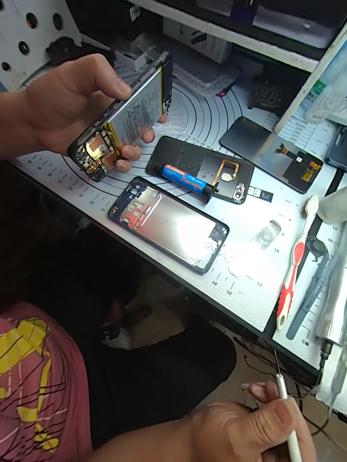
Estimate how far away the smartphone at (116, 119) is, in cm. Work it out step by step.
Edge pixels: (172, 57), (71, 159)
Physical span parallel to the image plane ≈ 16.4 cm
Apparent span = √((172 - 71)² + (159 - 57)²) = 144 px
Focal length ≈ 180 px
Depth = focal length · physical span / apparent span = 180 · 16.4 / 144 = 20.5 cm
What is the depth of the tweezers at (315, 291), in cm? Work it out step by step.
Edge pixels: (336, 252), (287, 338)
Physical span parallel to the image plane ≈ 12.0 cm
Apparent span = √((336 - 287)² + (338 - 252)²) = 99 px
Depth = focal length · physical span / apparent span = 180 · 12.0 / 99 = 21.8 cm
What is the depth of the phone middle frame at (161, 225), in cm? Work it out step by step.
Edge pixels: (121, 193), (219, 252)
Physical span parallel to the image plane ≈ 15.5 cm
Apparent span = √((219 - 121)² + (252 - 193)²) = 114 px
Depth = focal length · physical span / apparent span = 180 · 15.5 / 114 = 24.5 cm
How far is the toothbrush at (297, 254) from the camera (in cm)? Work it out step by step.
Edge pixels: (314, 194), (276, 330)
Physical span parallel to the image plane ≈ 17.8 cm
Apparent span = √((314 - 276)² + (330 - 194)²) = 141 px
Depth = focal length · physical span / apparent span = 180 · 17.8 / 141 = 22.7 cm
